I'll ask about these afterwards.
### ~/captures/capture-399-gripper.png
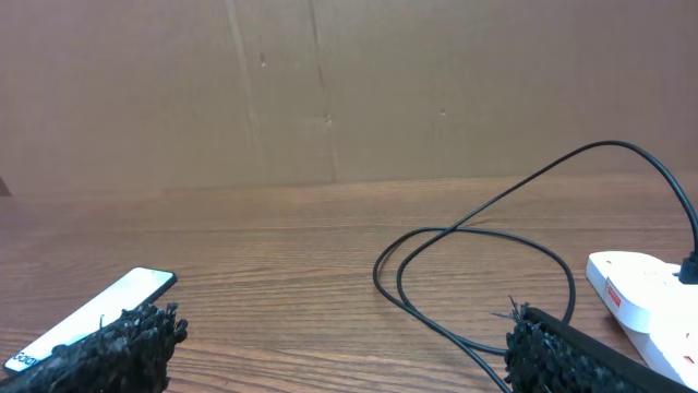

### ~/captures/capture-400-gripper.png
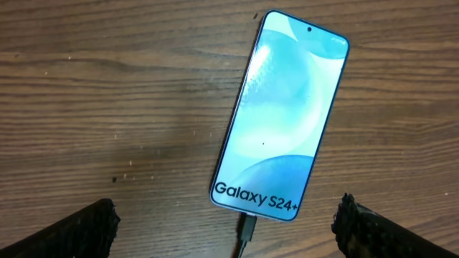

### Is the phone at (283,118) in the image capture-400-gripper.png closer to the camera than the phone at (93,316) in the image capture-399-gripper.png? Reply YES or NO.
YES

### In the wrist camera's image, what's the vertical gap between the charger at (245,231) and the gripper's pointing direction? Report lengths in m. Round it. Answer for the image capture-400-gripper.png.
down 0.08 m

